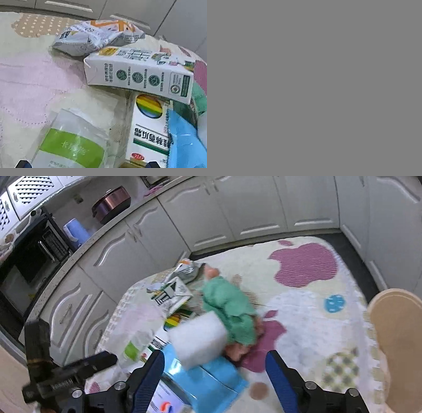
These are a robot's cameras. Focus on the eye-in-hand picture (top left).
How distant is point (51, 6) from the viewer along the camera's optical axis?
121.8 cm

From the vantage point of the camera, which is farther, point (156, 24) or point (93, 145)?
point (156, 24)

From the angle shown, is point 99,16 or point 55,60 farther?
point 99,16

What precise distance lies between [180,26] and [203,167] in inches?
48.51

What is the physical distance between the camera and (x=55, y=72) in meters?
0.233

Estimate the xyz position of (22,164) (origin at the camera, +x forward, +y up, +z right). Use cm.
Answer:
(9.7, -4.5, -4.7)

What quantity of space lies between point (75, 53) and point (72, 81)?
1.51 inches

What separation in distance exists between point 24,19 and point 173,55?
22.9 cm

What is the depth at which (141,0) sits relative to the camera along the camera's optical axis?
4.186ft

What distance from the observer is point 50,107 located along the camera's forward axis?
0.197 meters

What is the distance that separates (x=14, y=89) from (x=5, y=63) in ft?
0.143

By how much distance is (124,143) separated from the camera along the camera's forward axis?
177 mm

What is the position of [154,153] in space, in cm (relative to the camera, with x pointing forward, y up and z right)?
(16.7, -6.3, 4.9)

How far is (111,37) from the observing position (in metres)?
0.242

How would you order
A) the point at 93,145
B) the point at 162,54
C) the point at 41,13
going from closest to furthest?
the point at 93,145 → the point at 162,54 → the point at 41,13

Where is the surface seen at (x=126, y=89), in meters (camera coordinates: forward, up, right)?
(0.211, -0.006, 0.025)

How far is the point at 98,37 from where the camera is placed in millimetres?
243

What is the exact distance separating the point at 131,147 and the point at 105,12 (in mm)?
1300

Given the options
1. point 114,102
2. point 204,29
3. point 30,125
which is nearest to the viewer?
point 30,125

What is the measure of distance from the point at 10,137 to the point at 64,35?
0.149 metres

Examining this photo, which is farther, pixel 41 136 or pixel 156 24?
pixel 156 24

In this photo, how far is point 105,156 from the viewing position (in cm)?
15.9

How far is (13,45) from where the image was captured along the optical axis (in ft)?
0.792
